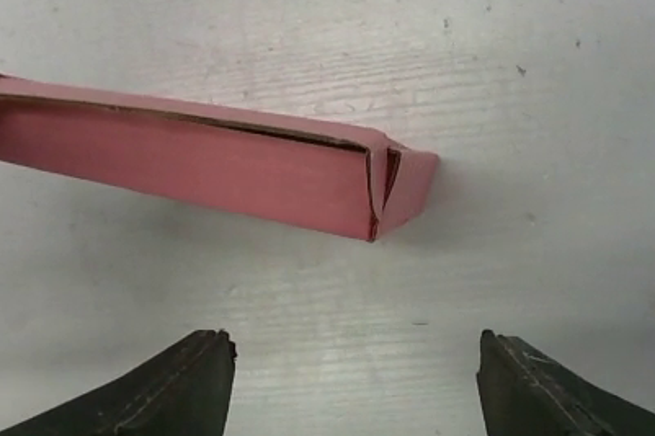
Q1. What about the pink card at (329,177), within 5.7 cm of the jaw tips?
A1. yes

